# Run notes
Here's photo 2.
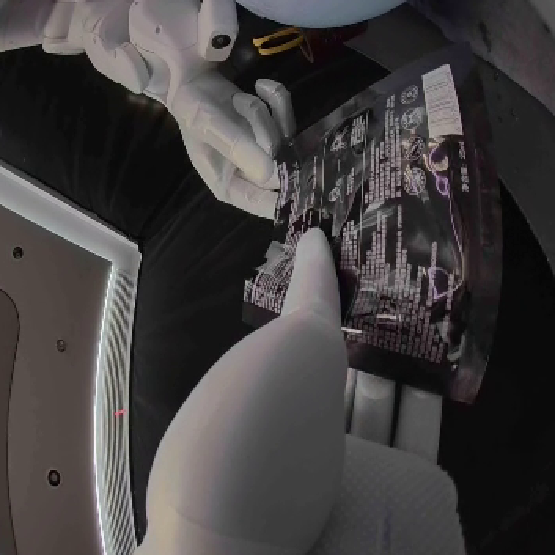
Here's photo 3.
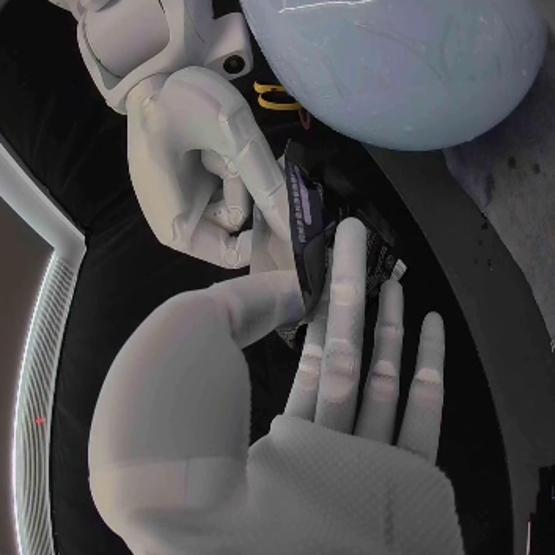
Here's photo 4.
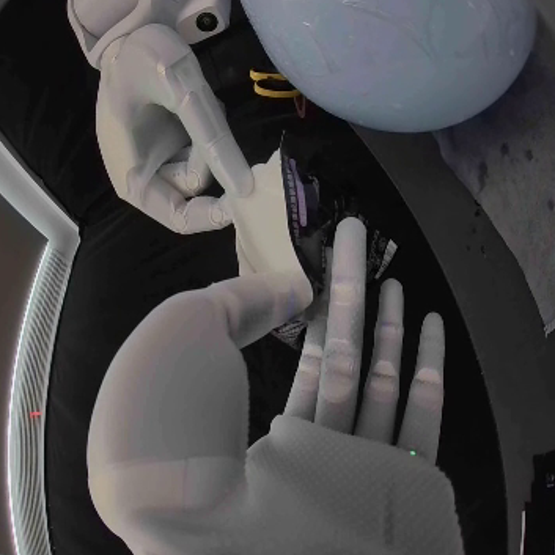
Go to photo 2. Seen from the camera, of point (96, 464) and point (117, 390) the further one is point (117, 390).
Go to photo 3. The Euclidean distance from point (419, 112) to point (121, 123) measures 120.8 cm.
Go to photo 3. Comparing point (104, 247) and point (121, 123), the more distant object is point (104, 247).
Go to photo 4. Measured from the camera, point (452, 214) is 20.4 cm away.
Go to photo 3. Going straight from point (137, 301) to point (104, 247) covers 55.3 cm.
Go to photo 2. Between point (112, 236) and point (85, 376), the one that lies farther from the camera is point (112, 236).
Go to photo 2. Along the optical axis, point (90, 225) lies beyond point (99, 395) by 23.8 cm.
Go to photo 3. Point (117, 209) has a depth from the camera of 109.9 cm.
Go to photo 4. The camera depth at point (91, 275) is 88.8 cm.
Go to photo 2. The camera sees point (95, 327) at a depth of 97.0 cm.
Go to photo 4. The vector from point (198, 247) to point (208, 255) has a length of 5.8 cm.
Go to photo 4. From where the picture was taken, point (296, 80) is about 11.0 cm away.
